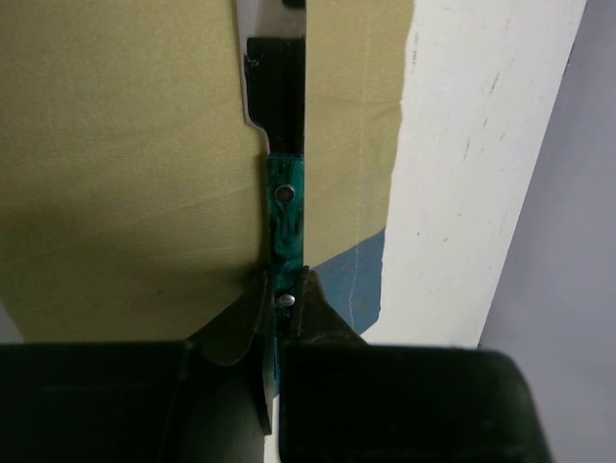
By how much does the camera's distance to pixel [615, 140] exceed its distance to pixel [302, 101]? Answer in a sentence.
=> The camera's distance to pixel [615, 140] is greater than its distance to pixel [302, 101] by 26.8cm.
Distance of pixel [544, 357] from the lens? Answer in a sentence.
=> Along the camera's viewing axis, pixel [544, 357] is 54.9cm out.
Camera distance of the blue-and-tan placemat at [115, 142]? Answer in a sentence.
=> The blue-and-tan placemat at [115, 142] is at a depth of 9.1cm.
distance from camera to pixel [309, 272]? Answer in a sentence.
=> The camera is separated from pixel [309, 272] by 13.8cm.
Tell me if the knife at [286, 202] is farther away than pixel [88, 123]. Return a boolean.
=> True
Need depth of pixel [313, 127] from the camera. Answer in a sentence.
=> Pixel [313, 127] is at a depth of 13.9cm.
